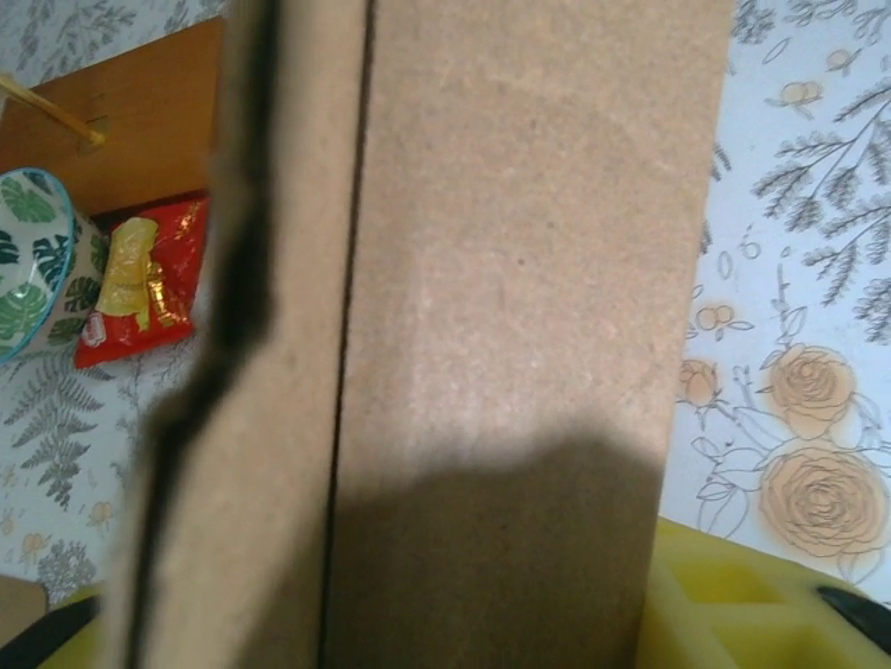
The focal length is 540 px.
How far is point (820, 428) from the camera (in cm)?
19.4
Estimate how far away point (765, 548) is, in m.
0.192
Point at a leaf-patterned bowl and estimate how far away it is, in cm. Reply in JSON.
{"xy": [53, 251], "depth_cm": 35.6}
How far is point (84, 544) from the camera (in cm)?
31.0
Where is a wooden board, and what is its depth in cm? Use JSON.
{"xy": [149, 96], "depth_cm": 34.8}
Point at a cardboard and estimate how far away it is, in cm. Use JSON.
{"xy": [490, 431], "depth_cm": 5.8}
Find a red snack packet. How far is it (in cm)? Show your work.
Location: (141, 314)
Endpoints: (103, 278), (196, 290)
Apparent size = √((196 − 103)² + (290 − 278)²) = 94 px
Actual size ≈ 5.1 cm
Distance = focal length × actual size / apparent size = 540 × 5.1 / 94 = 29.3 cm
